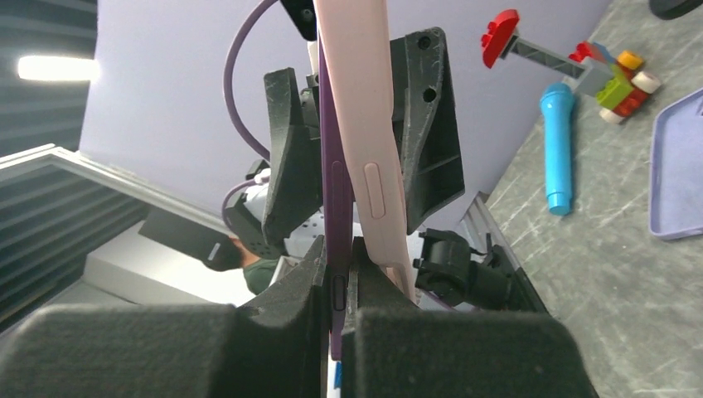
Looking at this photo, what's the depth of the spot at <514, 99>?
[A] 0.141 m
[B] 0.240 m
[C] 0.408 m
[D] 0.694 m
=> [D]
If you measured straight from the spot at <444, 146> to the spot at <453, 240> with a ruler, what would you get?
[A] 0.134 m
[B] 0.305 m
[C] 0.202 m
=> [B]
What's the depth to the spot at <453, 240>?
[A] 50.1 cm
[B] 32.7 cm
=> [A]
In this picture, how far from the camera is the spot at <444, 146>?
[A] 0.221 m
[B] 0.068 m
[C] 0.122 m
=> [A]
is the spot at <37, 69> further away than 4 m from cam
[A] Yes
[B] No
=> [B]
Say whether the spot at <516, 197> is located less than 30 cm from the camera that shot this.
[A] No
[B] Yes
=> [A]
